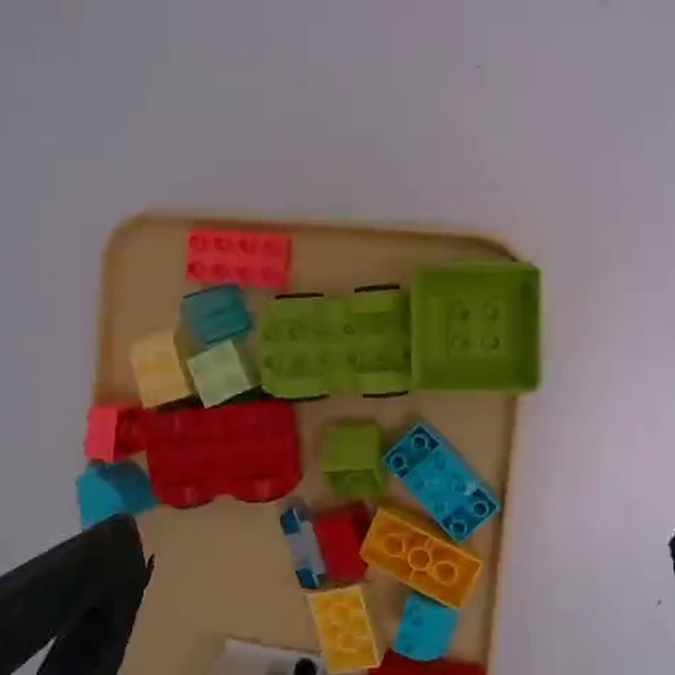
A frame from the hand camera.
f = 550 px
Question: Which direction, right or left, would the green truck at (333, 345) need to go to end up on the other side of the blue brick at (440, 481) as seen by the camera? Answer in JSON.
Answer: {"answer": "right"}

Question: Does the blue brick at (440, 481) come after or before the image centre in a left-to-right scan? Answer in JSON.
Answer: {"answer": "after"}

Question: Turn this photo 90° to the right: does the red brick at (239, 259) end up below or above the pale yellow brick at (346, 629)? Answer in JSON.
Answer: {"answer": "above"}

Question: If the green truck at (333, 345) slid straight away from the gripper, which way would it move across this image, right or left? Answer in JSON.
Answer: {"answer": "left"}

